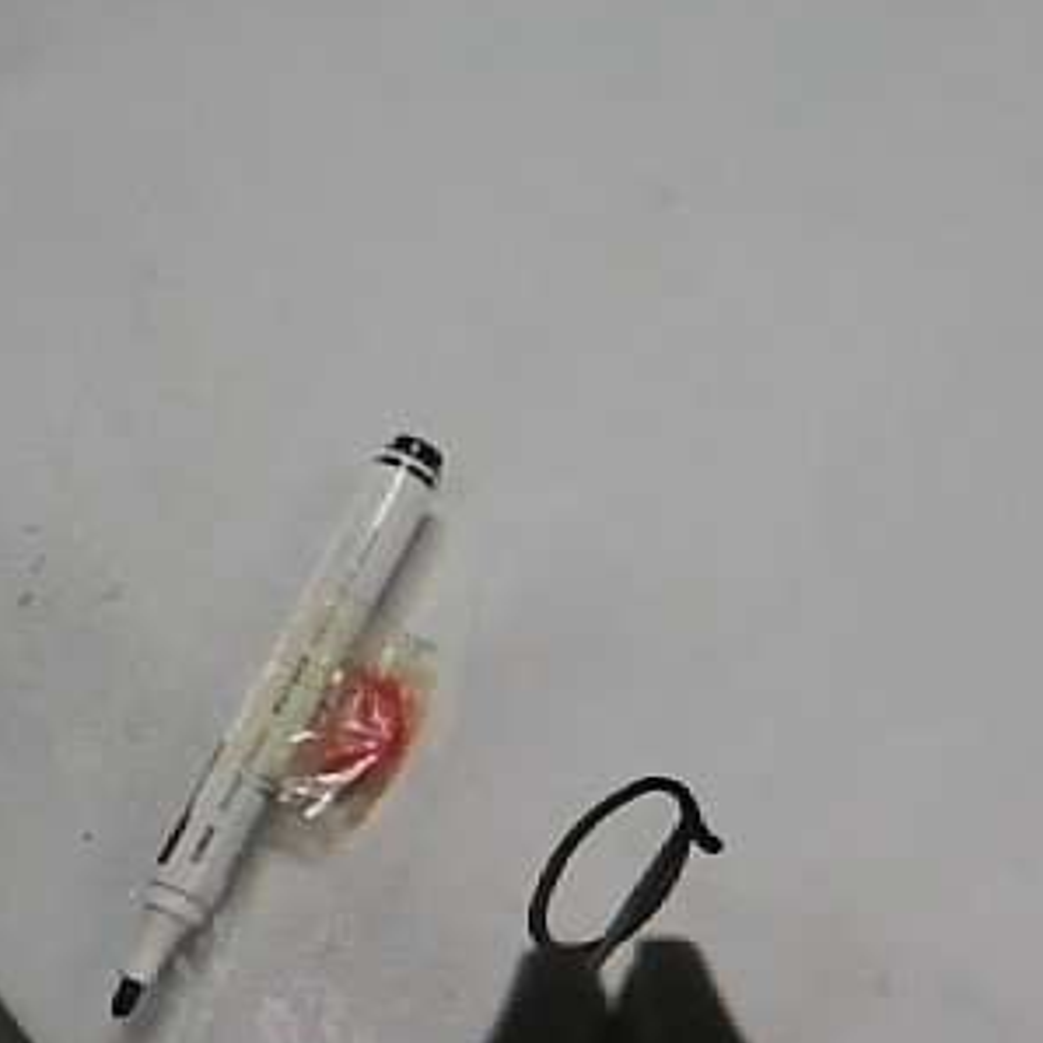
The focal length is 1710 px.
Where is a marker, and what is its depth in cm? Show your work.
Pixel: (236, 792)
Edge pixels: (116, 1012), (425, 443)
Size in the image = √((425 - 116)² + (1012 - 443)²) = 647 px
True size ≈ 14.6 cm
Depth = focal length × true size / size in the image = 1710 × 14.6 / 647 = 38.6 cm
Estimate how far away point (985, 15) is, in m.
0.426
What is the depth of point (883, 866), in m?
0.323
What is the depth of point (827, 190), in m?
0.416
